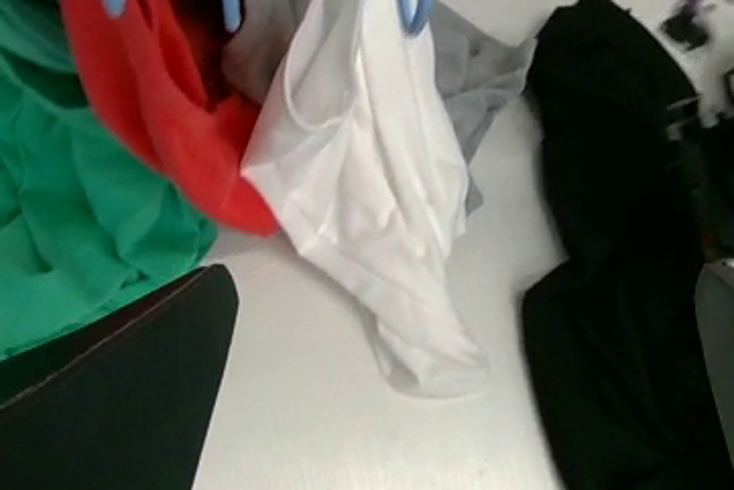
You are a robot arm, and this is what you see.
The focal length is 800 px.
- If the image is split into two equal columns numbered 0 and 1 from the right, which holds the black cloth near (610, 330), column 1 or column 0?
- Column 0.
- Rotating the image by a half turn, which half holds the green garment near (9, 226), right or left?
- Right.
